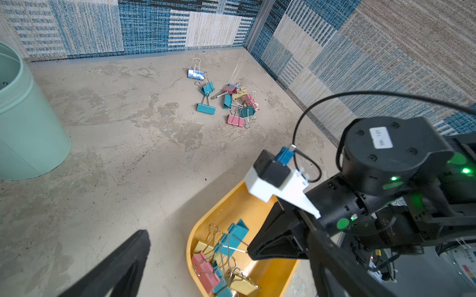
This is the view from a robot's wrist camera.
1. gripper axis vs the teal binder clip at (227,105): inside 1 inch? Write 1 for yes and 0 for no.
0
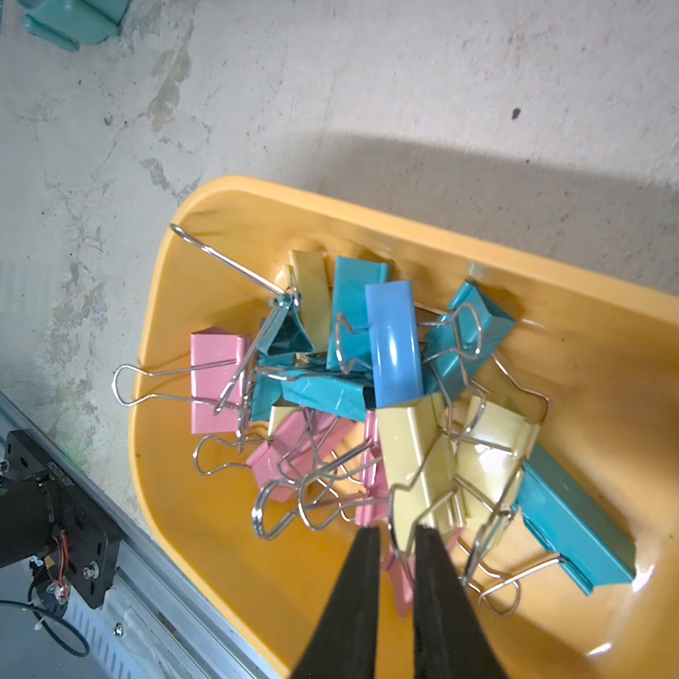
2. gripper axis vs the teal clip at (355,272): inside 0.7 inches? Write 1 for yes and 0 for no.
0
